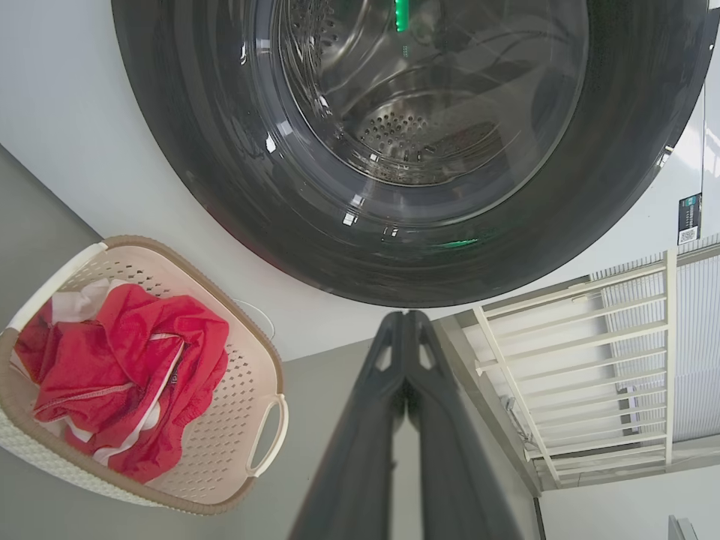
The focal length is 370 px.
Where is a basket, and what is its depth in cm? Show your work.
Location: (206, 484)
Edge pixels: (27, 301), (253, 484)
Apparent size = sqrt((253 - 27)^2 + (484 - 301)^2) = 291 px
Real size ≈ 28.6 cm
Distance = focal length * real size / apparent size = 370 * 28.6 / 291 = 36.4 cm
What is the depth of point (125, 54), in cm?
29.4
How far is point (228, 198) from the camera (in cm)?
36.8
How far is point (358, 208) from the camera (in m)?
0.428
